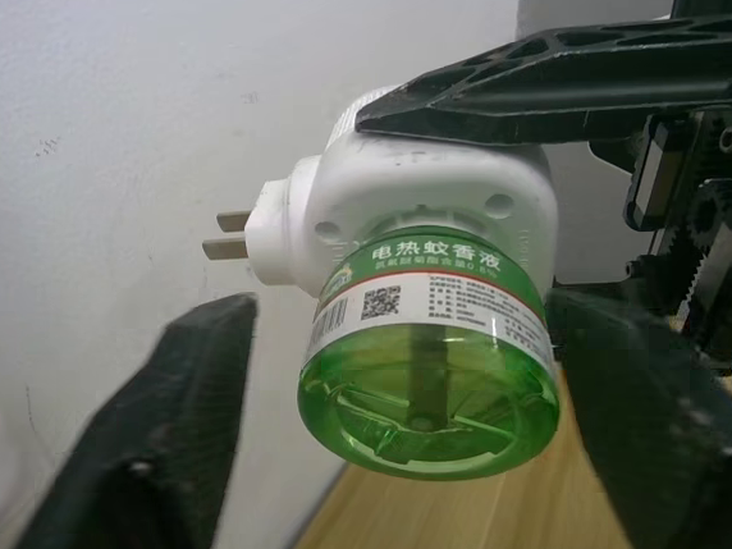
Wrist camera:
Operator: How far is the liquid bottle at x=430, y=358 from pixel x=161, y=200? Use m.
Robot: 0.154 metres
Operator: Depth-wise, the liquid bottle at x=430, y=358 or pixel x=256, y=536: which comes first?
Robot: The liquid bottle at x=430, y=358
Operator: Give the depth of pixel x=326, y=397 relative to the camera. Use m.
Robot: 0.080 metres
Operator: How far is it from pixel x=640, y=79 over to pixel x=681, y=76? Use m.
Robot: 0.007 metres
Operator: distance from pixel x=131, y=269 to pixel x=300, y=262? Use m.
Robot: 0.108 metres
Operator: Is it more than 0.1 metres from the camera to pixel x=131, y=269? Write 1 for yes and 0 for no.
Robot: 1
